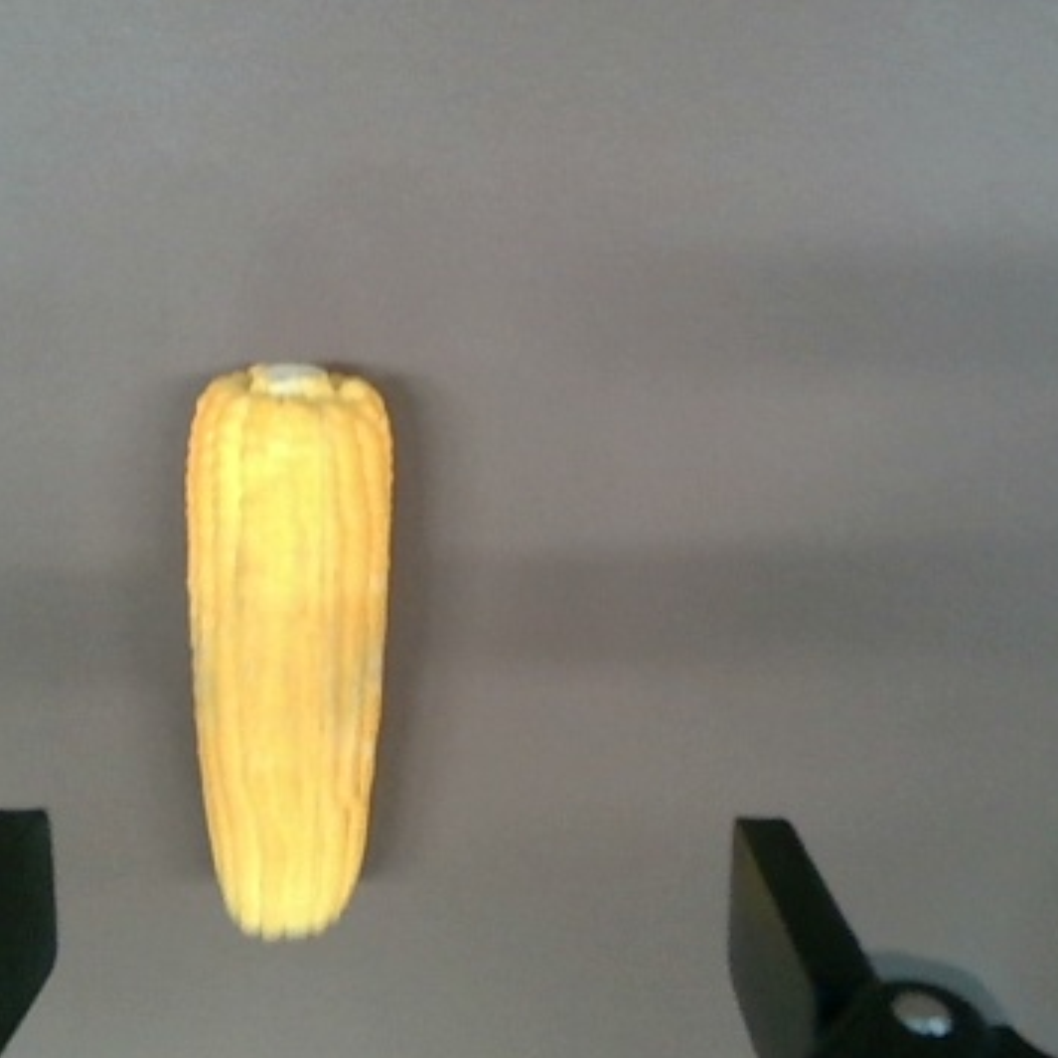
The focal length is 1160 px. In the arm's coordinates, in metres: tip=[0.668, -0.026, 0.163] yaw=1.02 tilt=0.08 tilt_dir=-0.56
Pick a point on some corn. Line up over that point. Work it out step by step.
Corn: at (287, 457)
Going straight down, the gripper lands at: (434, 524)
Error right in the image ≈ -0.033 m
Error up in the image ≈ 0.030 m
Image right, in the arm's axes = (cos(yaw), sin(yaw)) = (cos(1.02), sin(1.02)) = (0.523, 0.852)
Image up, in the arm's axes = (-sin(yaw), cos(yaw)) = (-0.852, 0.523)
Move = error right · image right + error up · image up = -0.033 · (0.523, 0.852) + 0.030 · (-0.852, 0.523) = (-0.043, -0.012) m
Target = tip + move = (0.668, -0.026) + (-0.043, -0.012) = (0.625, -0.038) m
Distance to move = √((-0.043)² + (-0.012)²) = 0.045 m
Lined up already (within 0.02 m)? 0.045 ≥ 0.02, so no
